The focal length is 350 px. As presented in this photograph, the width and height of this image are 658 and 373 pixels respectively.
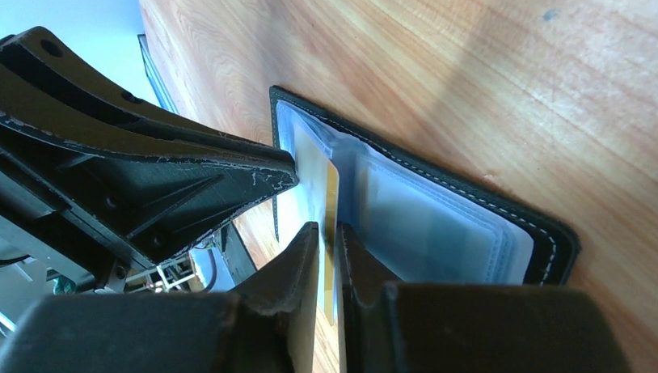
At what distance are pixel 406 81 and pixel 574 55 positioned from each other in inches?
1.85

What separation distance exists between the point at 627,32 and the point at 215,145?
0.480ft

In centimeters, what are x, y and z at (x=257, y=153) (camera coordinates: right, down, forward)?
(-3.5, -1.6, 16.8)

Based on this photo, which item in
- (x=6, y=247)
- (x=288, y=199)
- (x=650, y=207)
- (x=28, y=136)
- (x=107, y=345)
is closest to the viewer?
(x=107, y=345)

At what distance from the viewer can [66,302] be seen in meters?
0.03

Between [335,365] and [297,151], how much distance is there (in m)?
0.16

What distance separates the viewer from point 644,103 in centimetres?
6.2

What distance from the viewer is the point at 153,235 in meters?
0.16

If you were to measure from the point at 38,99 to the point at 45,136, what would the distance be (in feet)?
0.05

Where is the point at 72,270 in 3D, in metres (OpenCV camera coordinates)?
(-0.107, 0.035, 0.142)

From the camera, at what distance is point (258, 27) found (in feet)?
0.61

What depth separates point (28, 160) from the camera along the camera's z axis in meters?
0.12

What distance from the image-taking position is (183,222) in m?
0.17

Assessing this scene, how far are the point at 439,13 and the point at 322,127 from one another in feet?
0.23

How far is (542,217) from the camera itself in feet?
0.27

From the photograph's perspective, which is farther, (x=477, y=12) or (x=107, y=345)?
(x=477, y=12)

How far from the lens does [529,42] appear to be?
7.4 centimetres

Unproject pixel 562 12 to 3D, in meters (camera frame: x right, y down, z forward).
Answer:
(0.046, -0.034, 0.068)

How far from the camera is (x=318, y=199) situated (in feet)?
0.50

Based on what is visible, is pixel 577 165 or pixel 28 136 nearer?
pixel 577 165

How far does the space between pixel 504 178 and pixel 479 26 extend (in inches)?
1.49

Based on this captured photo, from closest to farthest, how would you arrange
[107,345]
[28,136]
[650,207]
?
[107,345] → [650,207] → [28,136]

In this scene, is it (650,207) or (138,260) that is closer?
(650,207)
